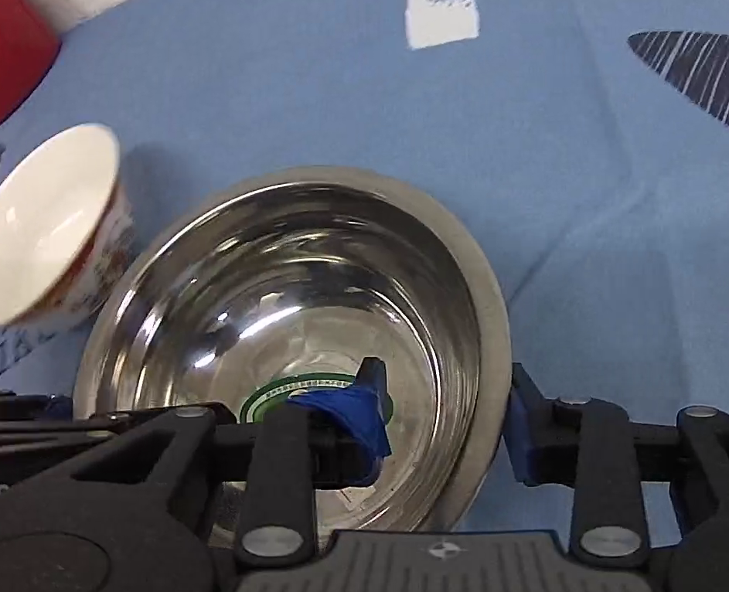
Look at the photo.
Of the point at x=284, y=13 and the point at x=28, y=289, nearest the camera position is the point at x=28, y=289.
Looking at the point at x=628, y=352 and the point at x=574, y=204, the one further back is the point at x=574, y=204.
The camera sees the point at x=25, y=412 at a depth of 17.7 centimeters.
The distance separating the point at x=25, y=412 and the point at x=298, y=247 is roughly 11.6 centimeters.
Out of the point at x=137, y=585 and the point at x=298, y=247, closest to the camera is the point at x=137, y=585.
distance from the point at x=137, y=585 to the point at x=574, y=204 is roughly 19.7 centimeters
